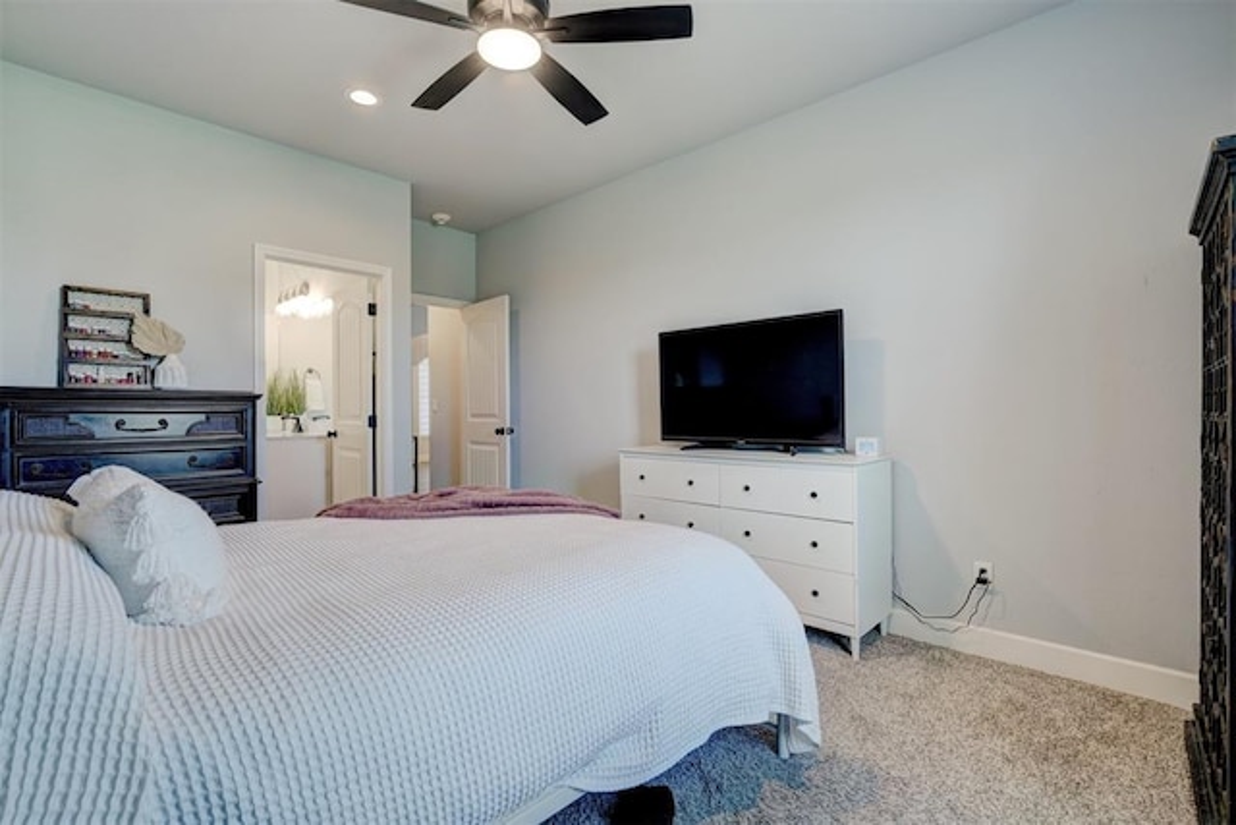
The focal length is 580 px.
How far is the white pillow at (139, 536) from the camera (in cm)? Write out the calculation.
Endpoints: (102, 467), (204, 620)
True span ≈ 34.5 cm
Apparent span = √((204 − 102)² + (620 − 467)²) = 184 px
Depth = focal length × true span / apparent span = 580 × 34.5 / 184 = 108.8 cm
